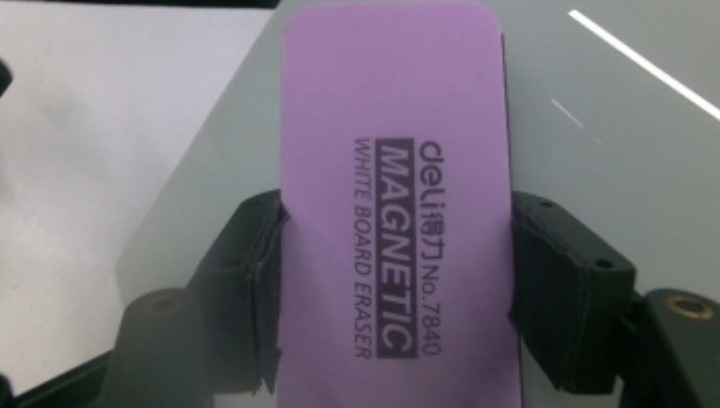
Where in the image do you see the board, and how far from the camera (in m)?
(638, 105), 0.116 m

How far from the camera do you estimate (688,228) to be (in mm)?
109

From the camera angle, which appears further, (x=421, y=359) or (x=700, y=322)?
(x=421, y=359)

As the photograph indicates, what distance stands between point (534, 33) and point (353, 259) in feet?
0.297

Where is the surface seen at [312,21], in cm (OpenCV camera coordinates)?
(-1.0, -3.9, 9.5)

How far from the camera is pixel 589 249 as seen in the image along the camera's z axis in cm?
7.4

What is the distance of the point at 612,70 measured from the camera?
0.393 ft

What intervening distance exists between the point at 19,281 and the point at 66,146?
0.350 ft

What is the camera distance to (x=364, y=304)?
91mm

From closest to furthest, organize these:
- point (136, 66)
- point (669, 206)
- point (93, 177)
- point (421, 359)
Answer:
point (421, 359) < point (669, 206) < point (93, 177) < point (136, 66)

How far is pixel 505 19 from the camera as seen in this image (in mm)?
136

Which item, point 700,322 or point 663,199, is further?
point 663,199

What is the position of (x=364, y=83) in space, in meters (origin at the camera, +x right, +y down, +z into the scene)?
(0.001, -0.025, 0.093)

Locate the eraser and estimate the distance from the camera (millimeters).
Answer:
(396,156), 92 millimeters

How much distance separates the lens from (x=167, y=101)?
364 millimetres

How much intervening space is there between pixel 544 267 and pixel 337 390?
4.7cm

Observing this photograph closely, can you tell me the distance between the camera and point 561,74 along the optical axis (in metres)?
0.127

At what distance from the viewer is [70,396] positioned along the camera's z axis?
61 mm

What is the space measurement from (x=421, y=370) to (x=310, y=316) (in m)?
0.025
